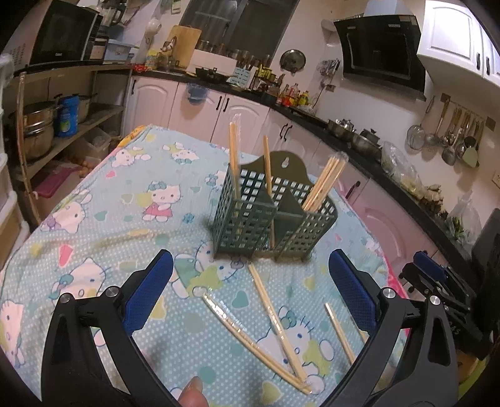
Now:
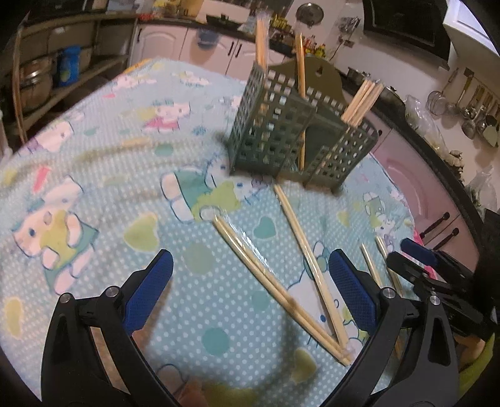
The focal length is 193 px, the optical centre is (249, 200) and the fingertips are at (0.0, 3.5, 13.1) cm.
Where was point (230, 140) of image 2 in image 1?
[214, 226]
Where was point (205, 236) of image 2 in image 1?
[197, 308]
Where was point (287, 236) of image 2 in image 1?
[257, 305]
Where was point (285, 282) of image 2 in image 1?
[255, 337]
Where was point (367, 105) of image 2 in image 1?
[331, 182]
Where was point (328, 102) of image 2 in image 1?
[295, 186]
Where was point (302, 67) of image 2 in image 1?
[268, 167]
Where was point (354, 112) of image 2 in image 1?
[318, 193]
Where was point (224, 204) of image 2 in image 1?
[210, 283]
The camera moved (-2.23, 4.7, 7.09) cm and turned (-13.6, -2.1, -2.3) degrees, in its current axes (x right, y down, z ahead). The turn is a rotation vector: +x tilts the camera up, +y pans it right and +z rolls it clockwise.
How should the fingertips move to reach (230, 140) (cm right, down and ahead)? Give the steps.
Match in image 1: (214, 226)
Lens distortion: too large to triangulate
Estimated depth ≈ 25.1 cm
Right of the camera ≈ -2.6 cm
Down from the camera ≈ -8.0 cm
Offset = (right, down, depth) - fingertips = (-2.6, -8.0, 25.1) - (0.0, 3.5, 13.1) = (-2.6, -11.5, 12.0) cm
If I closed now, would that point be between the fingertips? no
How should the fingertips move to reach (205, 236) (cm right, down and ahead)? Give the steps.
Match in image 1: (197, 308)
Lens distortion: too large to triangulate
Estimated depth ≈ 15.7 cm
Right of the camera ≈ -3.7 cm
Down from the camera ≈ 3.1 cm
Offset = (right, down, depth) - fingertips = (-3.7, 3.1, 15.7) - (0.0, 3.5, 13.1) = (-3.7, -0.4, 2.6) cm
If I closed now, would that point be between the fingertips? no
